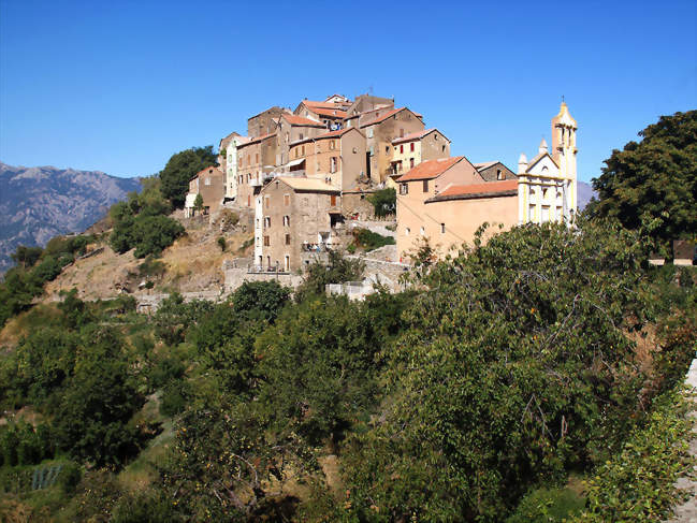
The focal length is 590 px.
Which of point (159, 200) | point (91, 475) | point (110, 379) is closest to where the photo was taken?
point (91, 475)

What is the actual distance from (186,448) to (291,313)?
62.5 ft

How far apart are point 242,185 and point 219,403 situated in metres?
46.9

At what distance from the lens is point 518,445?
568 inches

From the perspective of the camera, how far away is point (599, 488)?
11622mm

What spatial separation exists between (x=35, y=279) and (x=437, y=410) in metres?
61.7

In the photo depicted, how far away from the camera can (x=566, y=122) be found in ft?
104

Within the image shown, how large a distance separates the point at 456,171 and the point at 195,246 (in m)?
33.5

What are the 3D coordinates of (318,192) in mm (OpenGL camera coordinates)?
(-2193, 5011, -43310)

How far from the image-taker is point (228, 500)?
1539 centimetres

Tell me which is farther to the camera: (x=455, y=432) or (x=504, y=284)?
(x=504, y=284)

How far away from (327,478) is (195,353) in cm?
1683

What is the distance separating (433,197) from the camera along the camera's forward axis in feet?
113

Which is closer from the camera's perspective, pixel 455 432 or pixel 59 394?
pixel 455 432

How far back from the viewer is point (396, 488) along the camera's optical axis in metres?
14.4

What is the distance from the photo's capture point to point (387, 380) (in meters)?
17.0

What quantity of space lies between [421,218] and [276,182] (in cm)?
1332

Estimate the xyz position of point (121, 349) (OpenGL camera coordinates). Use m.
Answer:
(-14.86, -5.77, -38.96)

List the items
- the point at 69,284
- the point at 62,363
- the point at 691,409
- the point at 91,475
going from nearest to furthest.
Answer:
the point at 691,409
the point at 91,475
the point at 62,363
the point at 69,284

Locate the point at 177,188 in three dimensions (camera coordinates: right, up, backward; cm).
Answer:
(-2219, 950, -7723)

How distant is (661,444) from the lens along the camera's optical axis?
1177 cm

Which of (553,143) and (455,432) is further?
(553,143)

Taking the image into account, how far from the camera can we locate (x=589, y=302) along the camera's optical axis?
15.9 meters
